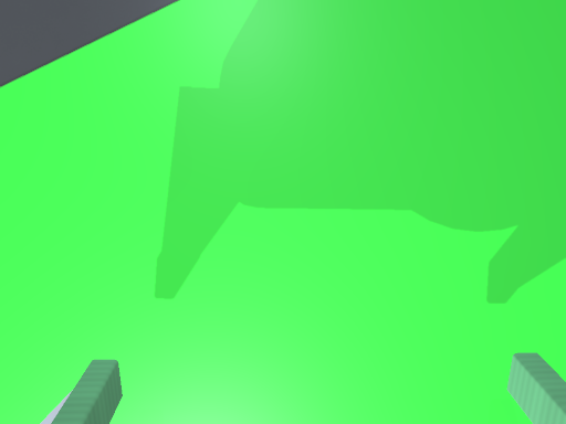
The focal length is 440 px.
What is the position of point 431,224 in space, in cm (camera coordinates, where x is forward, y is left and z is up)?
(12.9, -4.4, -0.4)

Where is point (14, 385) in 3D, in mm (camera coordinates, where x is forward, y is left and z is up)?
(128, 79, -51)

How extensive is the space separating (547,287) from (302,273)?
72 mm

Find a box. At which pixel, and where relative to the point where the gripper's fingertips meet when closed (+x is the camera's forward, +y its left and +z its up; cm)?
(290, 213), offset (2.8, 0.6, 3.7)

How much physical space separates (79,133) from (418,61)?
0.342ft

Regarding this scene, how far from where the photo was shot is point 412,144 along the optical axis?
13.0 cm

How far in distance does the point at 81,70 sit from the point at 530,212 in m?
0.141

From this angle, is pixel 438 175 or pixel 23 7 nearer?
pixel 438 175

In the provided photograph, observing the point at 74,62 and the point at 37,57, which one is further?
the point at 37,57

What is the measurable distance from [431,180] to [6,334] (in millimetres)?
134

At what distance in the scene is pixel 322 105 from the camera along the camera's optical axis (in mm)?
131

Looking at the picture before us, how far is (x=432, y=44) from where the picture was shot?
132mm

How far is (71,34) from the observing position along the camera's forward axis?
0.611ft

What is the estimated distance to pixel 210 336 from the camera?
5.05 inches

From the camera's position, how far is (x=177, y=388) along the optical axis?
0.128m

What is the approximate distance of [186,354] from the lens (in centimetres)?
12.8

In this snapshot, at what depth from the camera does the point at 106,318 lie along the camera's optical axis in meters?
0.129

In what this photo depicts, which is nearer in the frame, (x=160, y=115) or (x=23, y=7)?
(x=160, y=115)
